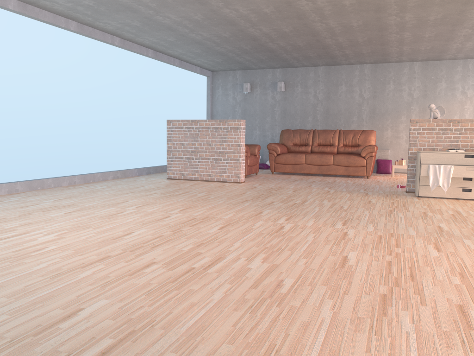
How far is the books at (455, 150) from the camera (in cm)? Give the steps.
Edges: (446, 150), (465, 150)
Actual size: about 24.9 cm
Size in the image = 465 - 446 = 19 px
Focal length: about 410 px
Distance = focal length * actual size / size in the image = 410 * 24.9 / 19 = 537.3 cm
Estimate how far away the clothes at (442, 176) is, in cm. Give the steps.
Edges: (445, 165), (445, 192)
Actual size: about 34.7 cm
Size in the image = 192 - 165 = 27 px
Distance = focal length * actual size / size in the image = 410 * 34.7 / 27 = 526.9 cm
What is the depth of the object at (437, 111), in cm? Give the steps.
Edges: (428, 108), (445, 108)
Actual size: about 23.2 cm
Size in the image = 445 - 428 = 17 px
Distance = focal length * actual size / size in the image = 410 * 23.2 / 17 = 559.5 cm
